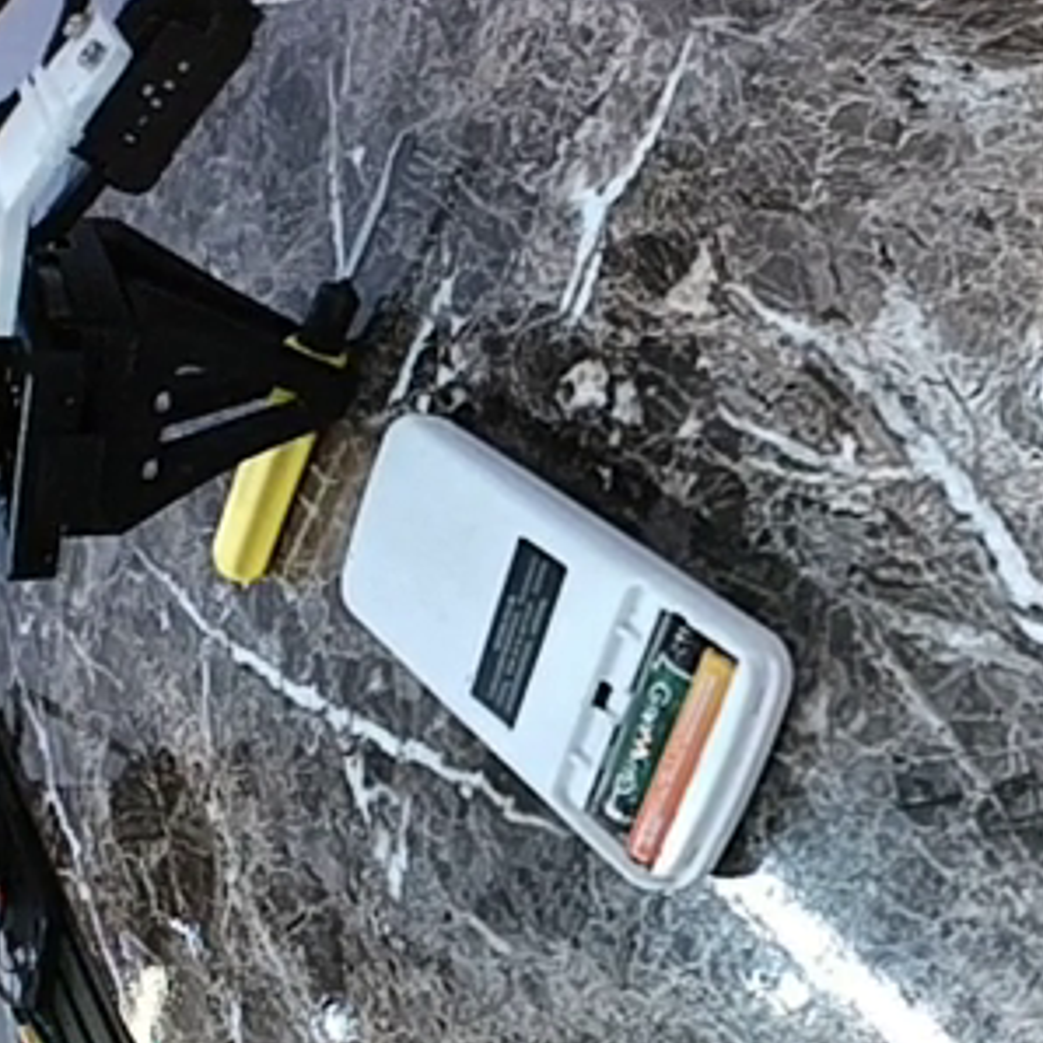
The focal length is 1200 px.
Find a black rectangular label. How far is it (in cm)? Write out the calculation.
Pixel: (533, 579)
Opposite edges: (491, 709), (543, 553)
Span in the image = √((543 − 491)² + (709 − 553)²) = 164 px
True span ≈ 3.5 cm
Distance from the camera = focal length × true span ÷ span in the image = 1200 × 3.5 ÷ 164 = 25.6 cm
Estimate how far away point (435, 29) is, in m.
0.311
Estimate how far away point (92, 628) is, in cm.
48.5
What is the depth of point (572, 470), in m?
0.263
